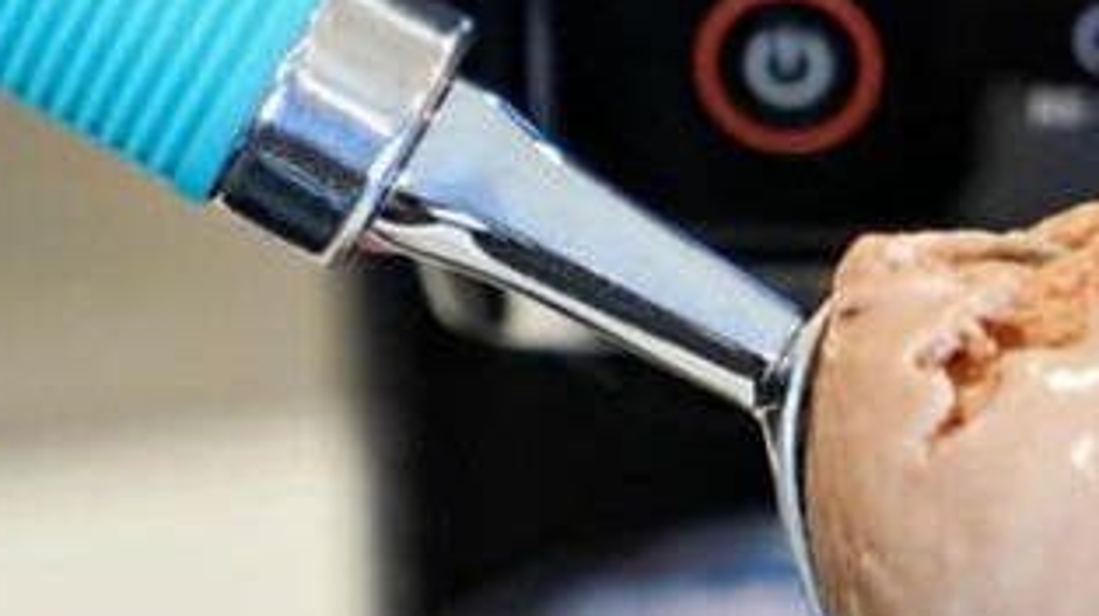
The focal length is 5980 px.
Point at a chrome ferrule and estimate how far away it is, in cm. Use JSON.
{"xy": [344, 113], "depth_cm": 49.6}
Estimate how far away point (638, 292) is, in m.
0.509
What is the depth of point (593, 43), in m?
0.590
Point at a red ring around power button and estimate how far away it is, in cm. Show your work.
Location: (778, 131)
Edge pixels: (694, 47), (883, 85)
Apparent size = sqrt((883 - 694)^2 + (85 - 47)^2) = 193 px
Actual size ≈ 1.9 cm
Depth = focal length * actual size / apparent size = 5980 * 1.9 / 193 = 58.9 cm
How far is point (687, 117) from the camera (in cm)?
59.0
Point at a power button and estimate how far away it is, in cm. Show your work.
Location: (789, 64)
Edge pixels: (698, 36), (880, 92)
Apparent size = sqrt((880 - 698)^2 + (92 - 36)^2) = 190 px
Actual size ≈ 1.9 cm
Depth = focal length * actual size / apparent size = 5980 * 1.9 / 190 = 59.8 cm
